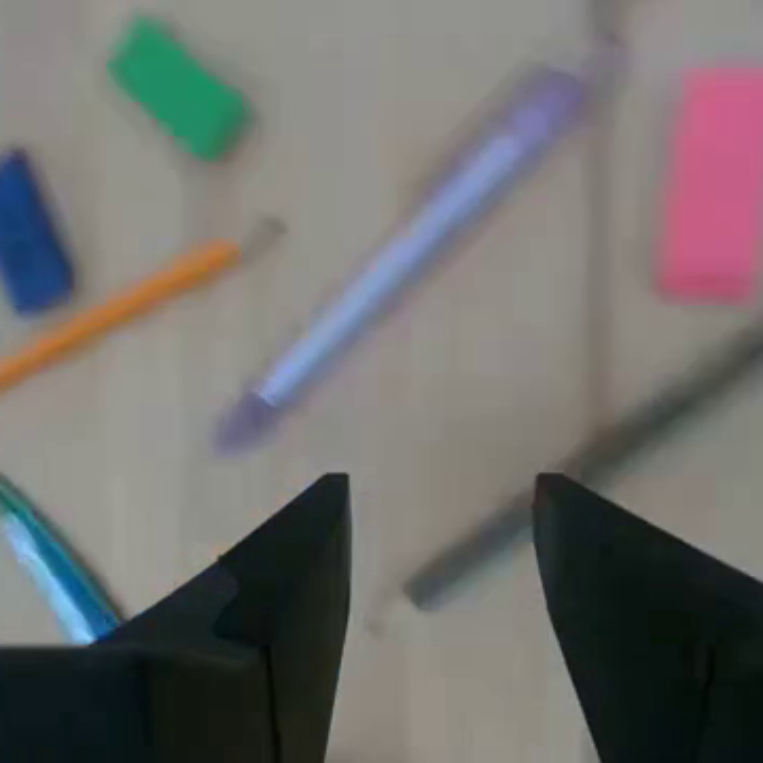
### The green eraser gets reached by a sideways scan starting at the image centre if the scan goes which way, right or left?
left

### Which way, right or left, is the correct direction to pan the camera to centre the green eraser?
left

